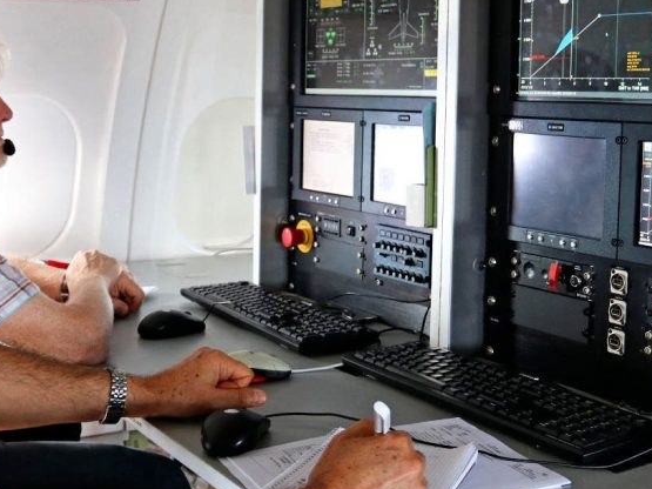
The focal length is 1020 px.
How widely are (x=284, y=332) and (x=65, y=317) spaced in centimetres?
50

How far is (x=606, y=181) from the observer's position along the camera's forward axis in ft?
6.53

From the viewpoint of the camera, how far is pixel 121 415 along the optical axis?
1.93m

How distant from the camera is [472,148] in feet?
7.28

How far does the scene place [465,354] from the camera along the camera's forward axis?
2236mm

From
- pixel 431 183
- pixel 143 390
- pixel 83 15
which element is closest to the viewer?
pixel 143 390

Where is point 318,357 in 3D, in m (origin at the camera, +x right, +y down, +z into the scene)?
(-0.02, 0.25, 2.28)

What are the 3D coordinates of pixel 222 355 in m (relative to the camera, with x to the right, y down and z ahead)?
(-0.20, 0.21, 1.94)

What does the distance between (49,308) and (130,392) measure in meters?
0.43

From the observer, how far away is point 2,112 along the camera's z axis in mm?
2652

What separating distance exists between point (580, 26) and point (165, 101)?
80.7 inches

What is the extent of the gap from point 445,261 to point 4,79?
187 cm

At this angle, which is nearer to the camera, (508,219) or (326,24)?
(508,219)

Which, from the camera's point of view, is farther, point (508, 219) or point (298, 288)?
point (298, 288)

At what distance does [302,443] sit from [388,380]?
14.5 inches

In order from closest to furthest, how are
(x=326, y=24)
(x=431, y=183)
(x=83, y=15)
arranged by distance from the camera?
1. (x=431, y=183)
2. (x=326, y=24)
3. (x=83, y=15)

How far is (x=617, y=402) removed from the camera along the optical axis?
2007 millimetres

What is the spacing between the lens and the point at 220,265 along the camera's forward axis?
145 inches

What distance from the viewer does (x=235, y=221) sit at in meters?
4.15

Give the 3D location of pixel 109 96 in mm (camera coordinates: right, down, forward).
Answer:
(-784, -536, 3628)

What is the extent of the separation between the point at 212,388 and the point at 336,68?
1115 millimetres

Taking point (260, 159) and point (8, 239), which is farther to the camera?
point (8, 239)

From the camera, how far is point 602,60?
6.51 ft
